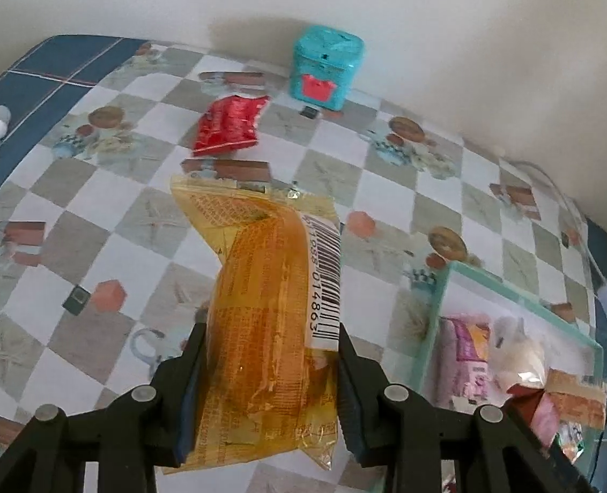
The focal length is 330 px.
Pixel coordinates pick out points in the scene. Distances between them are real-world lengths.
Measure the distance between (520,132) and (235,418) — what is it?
0.515 m

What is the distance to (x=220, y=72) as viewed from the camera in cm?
40.4

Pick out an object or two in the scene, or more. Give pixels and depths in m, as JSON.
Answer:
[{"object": "yellow snack packet", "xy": [267, 308], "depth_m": 0.090}, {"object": "red packet", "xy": [230, 124], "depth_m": 0.305}, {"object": "tray", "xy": [436, 308], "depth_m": 0.267}, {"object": "teal box", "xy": [325, 65], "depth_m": 0.334}]

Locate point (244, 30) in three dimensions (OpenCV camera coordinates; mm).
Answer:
(-76, -313, 397)

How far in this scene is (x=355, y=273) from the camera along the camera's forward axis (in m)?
0.295

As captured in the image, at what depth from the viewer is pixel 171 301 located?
0.250 meters

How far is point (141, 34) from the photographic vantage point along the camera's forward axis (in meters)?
0.421

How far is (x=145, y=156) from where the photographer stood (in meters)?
0.313

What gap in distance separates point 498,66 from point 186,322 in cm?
47.2

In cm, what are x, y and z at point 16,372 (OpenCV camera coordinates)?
(-23.8, 10.9, 18.4)

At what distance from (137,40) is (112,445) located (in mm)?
592

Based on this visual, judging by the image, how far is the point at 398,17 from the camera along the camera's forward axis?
330 millimetres

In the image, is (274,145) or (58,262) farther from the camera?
(274,145)

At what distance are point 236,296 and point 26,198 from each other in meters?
0.329

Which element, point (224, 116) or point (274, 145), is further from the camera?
point (274, 145)

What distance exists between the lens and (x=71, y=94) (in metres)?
0.343

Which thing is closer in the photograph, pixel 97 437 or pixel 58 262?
pixel 97 437

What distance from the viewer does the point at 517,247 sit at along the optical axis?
358 millimetres
